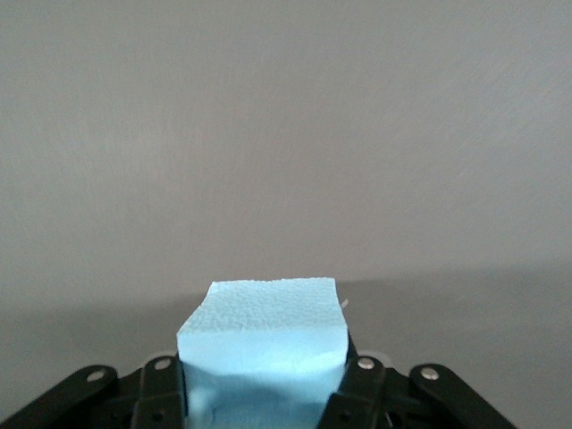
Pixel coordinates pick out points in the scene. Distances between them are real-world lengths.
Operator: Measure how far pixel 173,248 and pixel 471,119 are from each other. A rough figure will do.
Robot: Roughly 9in.
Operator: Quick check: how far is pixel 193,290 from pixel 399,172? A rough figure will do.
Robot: Roughly 6in.
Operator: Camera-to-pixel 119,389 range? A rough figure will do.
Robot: Roughly 4in.
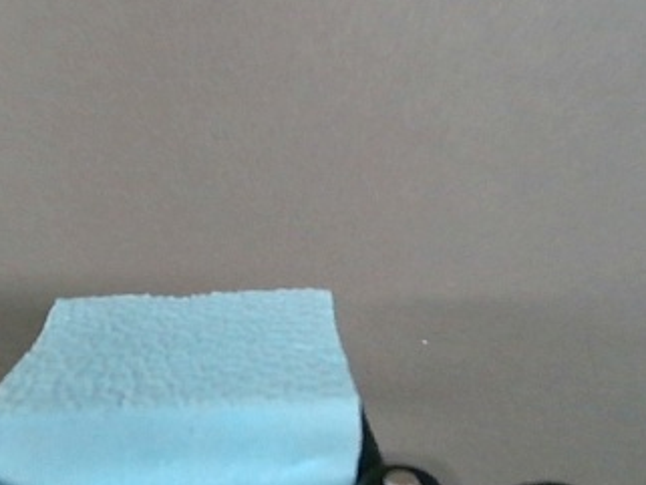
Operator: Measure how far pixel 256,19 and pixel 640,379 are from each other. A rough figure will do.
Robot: Roughly 8in.
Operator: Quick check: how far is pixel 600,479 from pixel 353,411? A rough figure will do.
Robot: Roughly 8in.
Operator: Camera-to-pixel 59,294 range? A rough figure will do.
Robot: Roughly 11in.
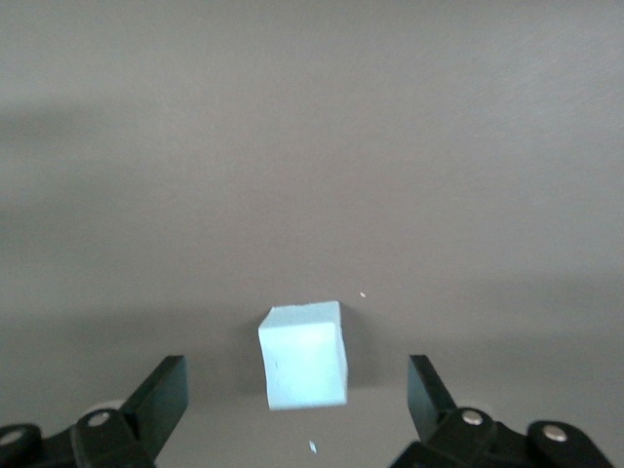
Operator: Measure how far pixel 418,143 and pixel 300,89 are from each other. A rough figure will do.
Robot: Roughly 4in.
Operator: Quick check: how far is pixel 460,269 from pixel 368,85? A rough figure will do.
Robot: Roughly 7in.
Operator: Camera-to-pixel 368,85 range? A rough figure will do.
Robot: Roughly 12in.
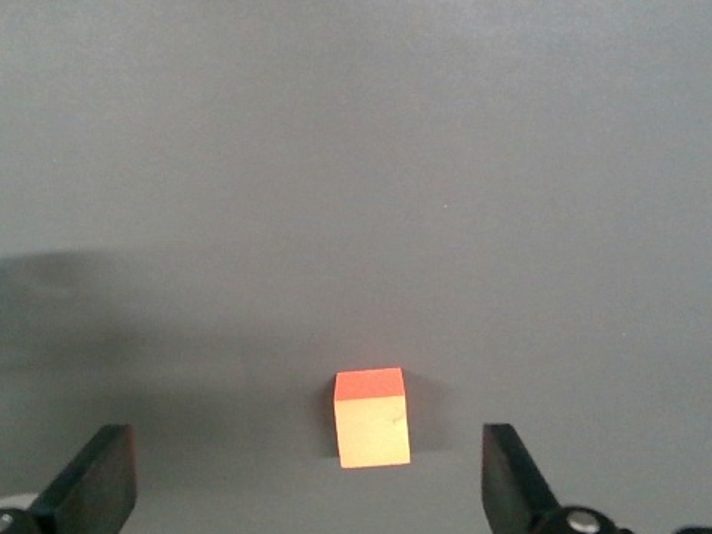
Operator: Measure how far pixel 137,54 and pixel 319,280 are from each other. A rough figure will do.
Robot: Roughly 10in.
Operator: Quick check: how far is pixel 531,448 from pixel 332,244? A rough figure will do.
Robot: Roughly 11in.
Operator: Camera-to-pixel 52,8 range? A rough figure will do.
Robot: Roughly 19in.
